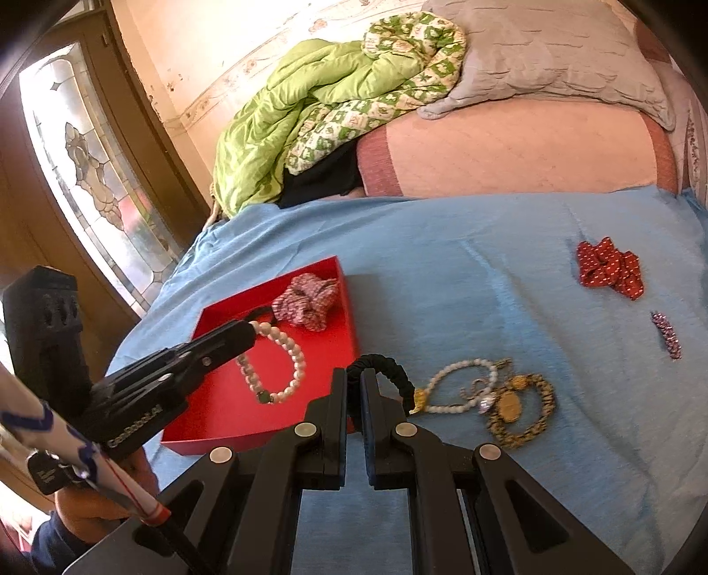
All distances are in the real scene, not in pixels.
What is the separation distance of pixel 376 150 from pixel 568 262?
454mm

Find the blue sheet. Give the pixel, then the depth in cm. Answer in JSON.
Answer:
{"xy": [442, 265], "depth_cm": 33.5}

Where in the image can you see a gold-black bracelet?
(524, 408)

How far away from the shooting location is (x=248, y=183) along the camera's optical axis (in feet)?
2.10

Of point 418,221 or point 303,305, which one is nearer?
point 303,305

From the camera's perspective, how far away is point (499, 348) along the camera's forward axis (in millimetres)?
223

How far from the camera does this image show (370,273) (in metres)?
0.38

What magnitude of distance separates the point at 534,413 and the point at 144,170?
137.7 cm

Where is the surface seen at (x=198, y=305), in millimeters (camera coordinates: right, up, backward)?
(-295, -1, -475)

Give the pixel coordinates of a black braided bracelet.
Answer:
[392,371]

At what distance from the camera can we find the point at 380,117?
481mm

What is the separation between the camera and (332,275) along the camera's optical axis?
38.5cm

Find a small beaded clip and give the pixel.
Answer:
[666,333]

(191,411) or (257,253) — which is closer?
(191,411)

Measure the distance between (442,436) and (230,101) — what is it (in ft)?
3.97

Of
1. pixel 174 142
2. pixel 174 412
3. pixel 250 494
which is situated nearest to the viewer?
pixel 250 494

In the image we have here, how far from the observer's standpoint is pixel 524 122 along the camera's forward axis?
353 mm

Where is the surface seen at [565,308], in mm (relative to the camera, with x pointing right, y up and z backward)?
(223, -4, -214)

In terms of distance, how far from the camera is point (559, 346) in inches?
7.36

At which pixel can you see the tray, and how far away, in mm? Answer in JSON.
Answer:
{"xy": [212, 424], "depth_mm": 266}

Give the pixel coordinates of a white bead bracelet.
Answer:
(460, 385)

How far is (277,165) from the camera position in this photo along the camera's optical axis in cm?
66.4

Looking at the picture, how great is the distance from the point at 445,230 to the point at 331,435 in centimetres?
38.4
